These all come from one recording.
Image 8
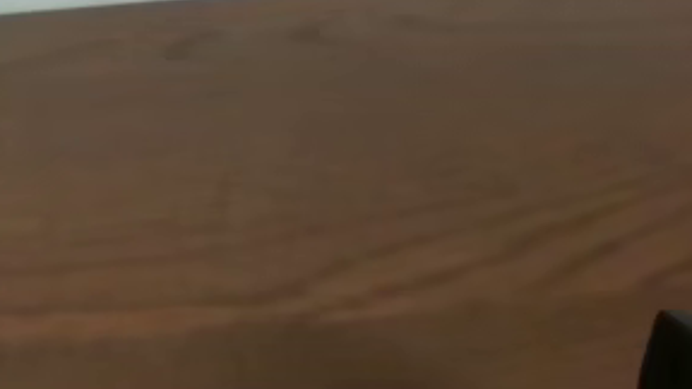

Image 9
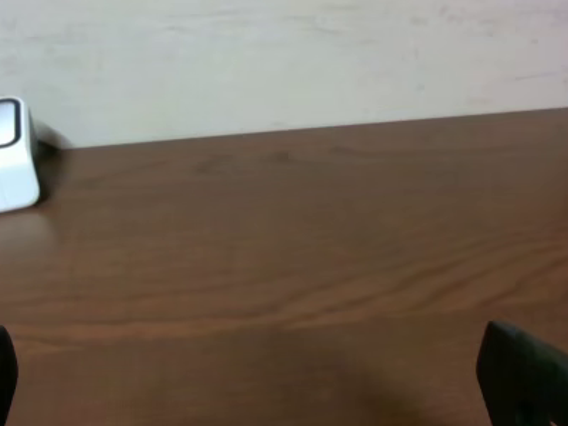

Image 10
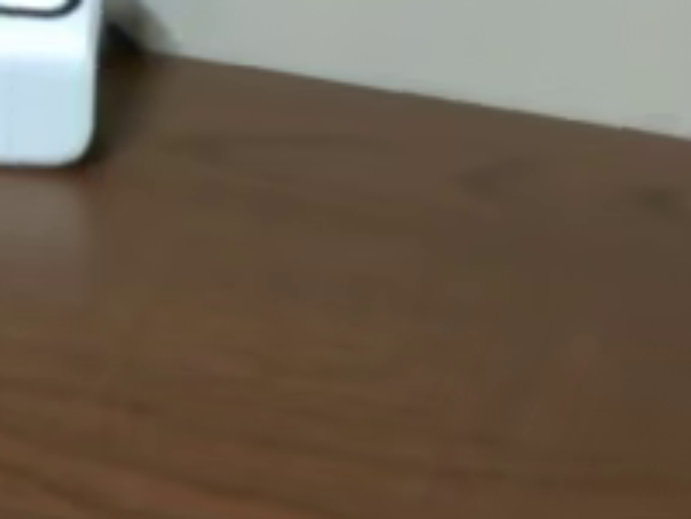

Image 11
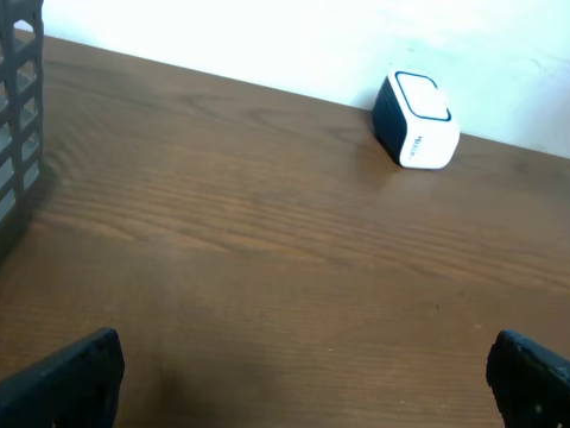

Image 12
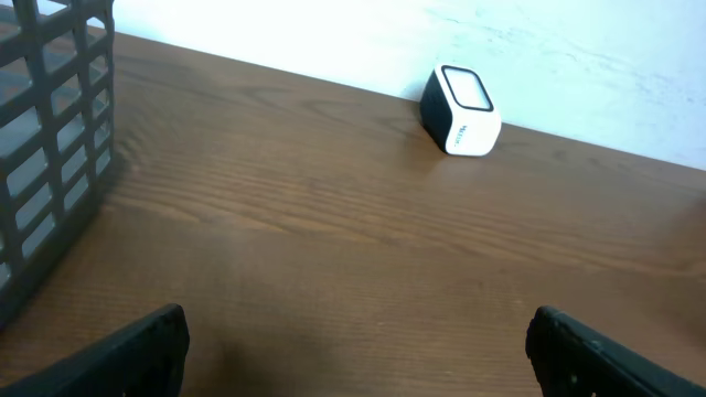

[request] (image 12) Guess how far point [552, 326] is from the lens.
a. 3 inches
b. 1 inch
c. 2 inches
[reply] a. 3 inches
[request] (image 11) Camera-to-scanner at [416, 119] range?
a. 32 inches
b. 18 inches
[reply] b. 18 inches
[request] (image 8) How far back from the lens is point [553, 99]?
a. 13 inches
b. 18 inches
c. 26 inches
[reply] b. 18 inches
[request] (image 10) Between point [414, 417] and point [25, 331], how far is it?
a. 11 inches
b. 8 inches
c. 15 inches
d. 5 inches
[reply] d. 5 inches
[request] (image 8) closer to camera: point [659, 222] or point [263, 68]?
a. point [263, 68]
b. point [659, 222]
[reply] b. point [659, 222]
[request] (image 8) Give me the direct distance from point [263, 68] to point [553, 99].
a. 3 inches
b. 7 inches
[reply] b. 7 inches
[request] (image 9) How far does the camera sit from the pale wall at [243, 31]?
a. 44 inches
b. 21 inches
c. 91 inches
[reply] b. 21 inches
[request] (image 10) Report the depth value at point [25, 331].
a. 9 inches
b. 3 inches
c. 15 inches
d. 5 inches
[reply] c. 15 inches
